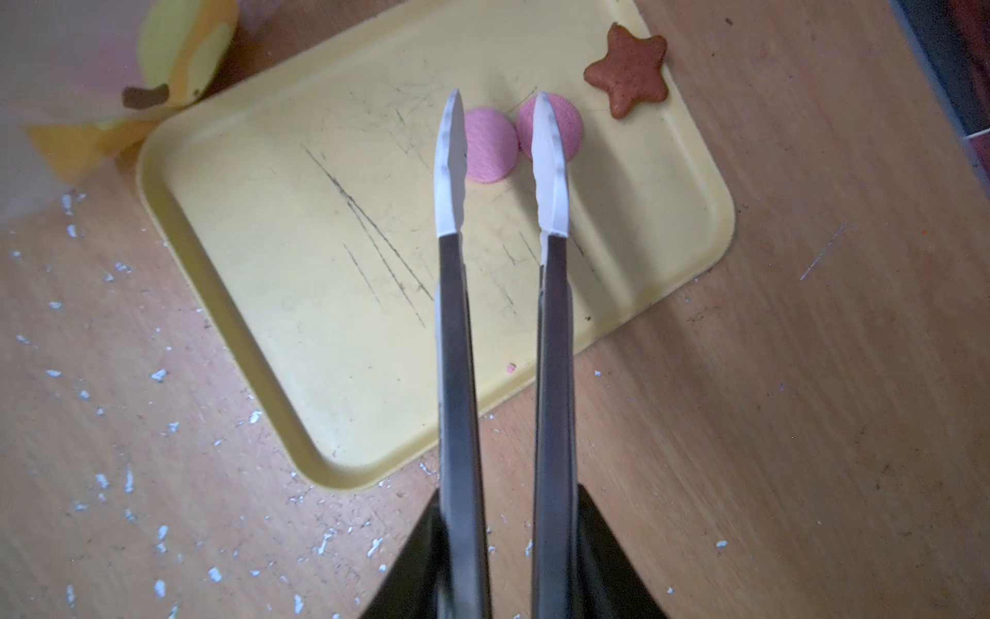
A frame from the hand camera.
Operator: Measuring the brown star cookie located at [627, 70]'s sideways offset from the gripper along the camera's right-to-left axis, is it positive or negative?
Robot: negative
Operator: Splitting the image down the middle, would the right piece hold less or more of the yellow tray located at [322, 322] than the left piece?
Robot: less
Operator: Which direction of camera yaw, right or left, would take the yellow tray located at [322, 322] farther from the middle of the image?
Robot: right
